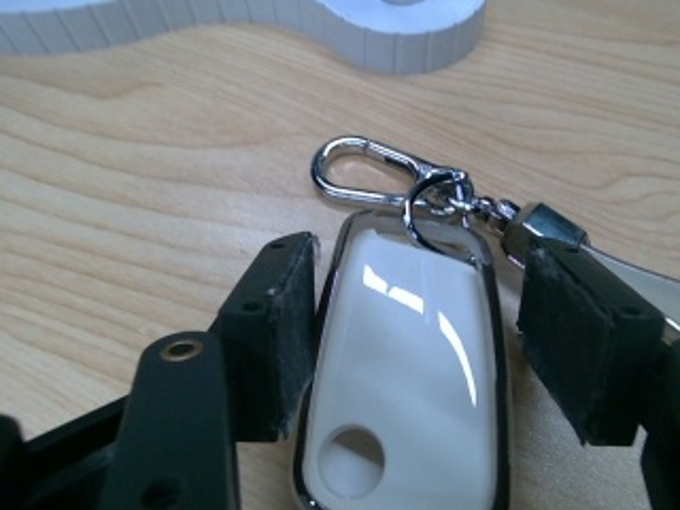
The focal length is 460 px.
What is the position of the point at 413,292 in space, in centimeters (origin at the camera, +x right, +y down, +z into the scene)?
(1.5, 0.8, 9.5)

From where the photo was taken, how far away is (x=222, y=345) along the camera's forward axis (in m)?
0.07

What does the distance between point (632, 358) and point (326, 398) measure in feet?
0.16

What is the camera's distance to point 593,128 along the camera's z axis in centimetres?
13.8

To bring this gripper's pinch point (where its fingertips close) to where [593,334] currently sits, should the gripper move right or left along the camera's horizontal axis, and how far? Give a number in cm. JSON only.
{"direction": "right", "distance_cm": 1.9}

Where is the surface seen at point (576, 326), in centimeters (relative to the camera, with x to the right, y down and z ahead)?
(3.8, 1.1, 7.0)

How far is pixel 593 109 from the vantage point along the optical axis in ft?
0.46

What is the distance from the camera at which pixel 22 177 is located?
14.2 centimetres

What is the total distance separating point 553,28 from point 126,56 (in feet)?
0.50

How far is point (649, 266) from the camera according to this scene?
0.373ft

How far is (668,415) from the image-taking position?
2.28 inches

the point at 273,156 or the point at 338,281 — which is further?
the point at 273,156

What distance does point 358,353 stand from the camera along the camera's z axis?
8.9 cm

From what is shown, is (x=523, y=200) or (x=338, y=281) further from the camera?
(x=523, y=200)

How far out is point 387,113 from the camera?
5.73 inches

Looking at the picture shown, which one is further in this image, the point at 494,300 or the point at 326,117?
the point at 326,117

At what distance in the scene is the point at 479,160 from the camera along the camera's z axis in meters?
0.13

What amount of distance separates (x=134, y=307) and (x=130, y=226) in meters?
0.03

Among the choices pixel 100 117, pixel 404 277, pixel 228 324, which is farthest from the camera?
pixel 100 117

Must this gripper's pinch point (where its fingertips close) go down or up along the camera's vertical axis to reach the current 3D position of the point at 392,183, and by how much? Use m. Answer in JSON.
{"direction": "up", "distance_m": 0.027}

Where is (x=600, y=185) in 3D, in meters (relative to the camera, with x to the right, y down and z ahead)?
(0.075, -0.020, 0.127)

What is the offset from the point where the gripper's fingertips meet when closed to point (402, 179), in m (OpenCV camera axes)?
(-0.001, -0.028, 0.021)

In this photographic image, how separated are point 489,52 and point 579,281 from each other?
0.12 meters

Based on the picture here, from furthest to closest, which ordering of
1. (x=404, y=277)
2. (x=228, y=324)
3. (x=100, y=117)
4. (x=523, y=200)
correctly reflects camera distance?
(x=100, y=117)
(x=523, y=200)
(x=404, y=277)
(x=228, y=324)

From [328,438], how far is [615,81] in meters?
0.15

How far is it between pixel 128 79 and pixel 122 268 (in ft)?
0.24

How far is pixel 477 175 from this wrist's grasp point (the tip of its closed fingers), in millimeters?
41
